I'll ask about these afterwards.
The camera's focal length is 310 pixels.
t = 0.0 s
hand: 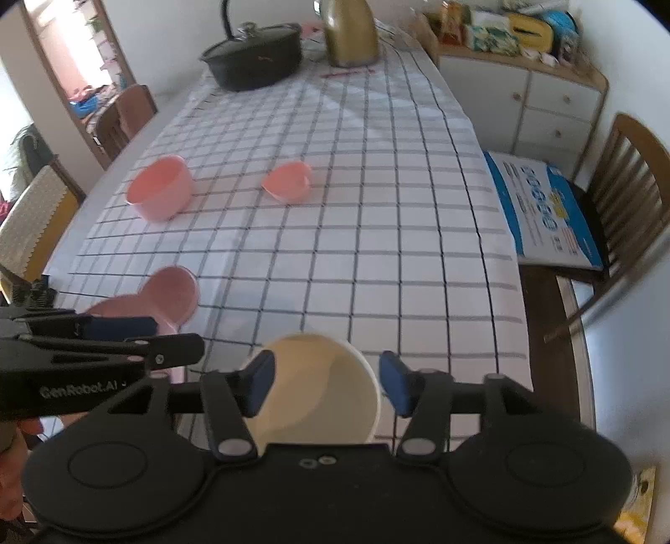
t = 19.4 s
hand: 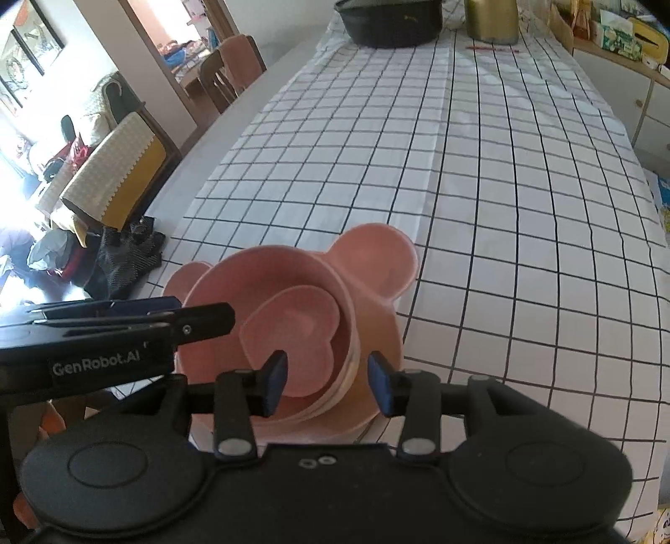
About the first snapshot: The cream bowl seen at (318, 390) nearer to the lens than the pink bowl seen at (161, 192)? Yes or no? yes
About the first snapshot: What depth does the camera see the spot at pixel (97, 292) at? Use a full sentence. As far as I can tell, the spot at pixel (97, 292) is 37.9 cm from the camera.
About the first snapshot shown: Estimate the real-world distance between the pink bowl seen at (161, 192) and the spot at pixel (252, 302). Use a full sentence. A straight line from the pink bowl seen at (161, 192) to the spot at pixel (252, 302) would be 21.8 cm long.
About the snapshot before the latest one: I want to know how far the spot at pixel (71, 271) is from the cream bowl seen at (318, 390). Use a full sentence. The distance from the spot at pixel (71, 271) to the cream bowl seen at (318, 390) is 49.6 cm.
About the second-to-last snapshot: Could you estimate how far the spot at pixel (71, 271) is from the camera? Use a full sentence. As far as I can tell, the spot at pixel (71, 271) is 41.8 cm from the camera.
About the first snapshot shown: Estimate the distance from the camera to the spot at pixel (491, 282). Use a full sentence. The camera sees the spot at pixel (491, 282) at a depth of 30.0 cm.
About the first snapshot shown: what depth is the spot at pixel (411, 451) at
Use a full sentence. The estimated depth of the spot at pixel (411, 451) from the camera is 5.5 cm.
